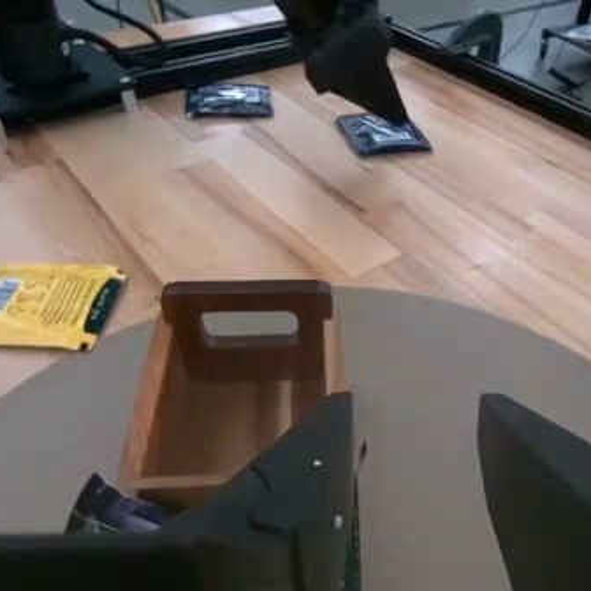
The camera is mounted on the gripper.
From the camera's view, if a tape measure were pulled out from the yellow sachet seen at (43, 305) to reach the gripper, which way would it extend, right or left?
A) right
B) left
A) right
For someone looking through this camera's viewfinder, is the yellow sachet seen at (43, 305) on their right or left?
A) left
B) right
A) left
